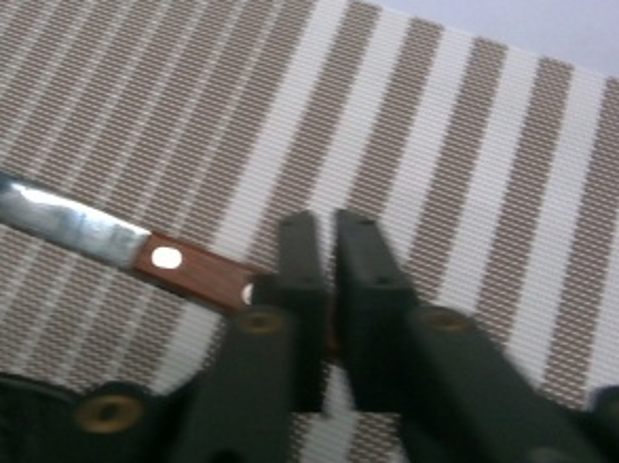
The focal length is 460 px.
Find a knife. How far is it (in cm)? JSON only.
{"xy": [203, 278], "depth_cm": 12.6}
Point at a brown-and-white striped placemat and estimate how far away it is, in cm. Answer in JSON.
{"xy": [220, 100], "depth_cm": 15.2}
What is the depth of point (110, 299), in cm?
13.4
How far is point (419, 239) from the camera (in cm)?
13.8
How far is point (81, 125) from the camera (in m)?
0.150
